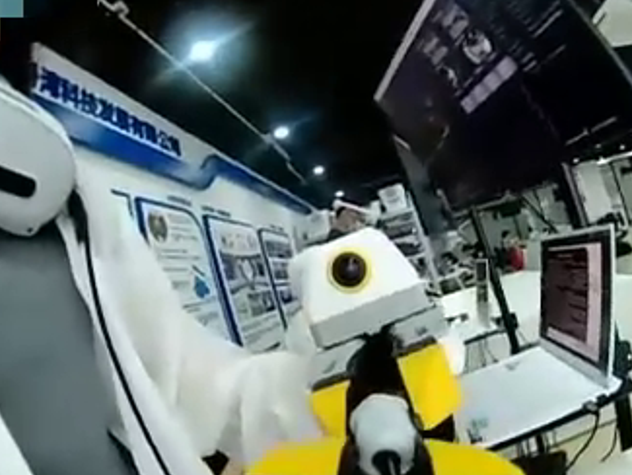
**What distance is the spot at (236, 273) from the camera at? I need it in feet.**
Around 10 feet.

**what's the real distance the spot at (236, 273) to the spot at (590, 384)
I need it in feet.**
9 feet

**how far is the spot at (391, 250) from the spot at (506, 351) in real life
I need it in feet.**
That's roughly 4 feet.

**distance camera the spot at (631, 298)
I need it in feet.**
I'd say 5 feet.

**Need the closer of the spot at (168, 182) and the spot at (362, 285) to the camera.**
The spot at (362, 285) is nearer.

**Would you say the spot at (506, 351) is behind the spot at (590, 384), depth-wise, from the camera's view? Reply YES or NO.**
YES

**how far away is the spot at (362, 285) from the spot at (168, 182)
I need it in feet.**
That's roughly 9 feet.

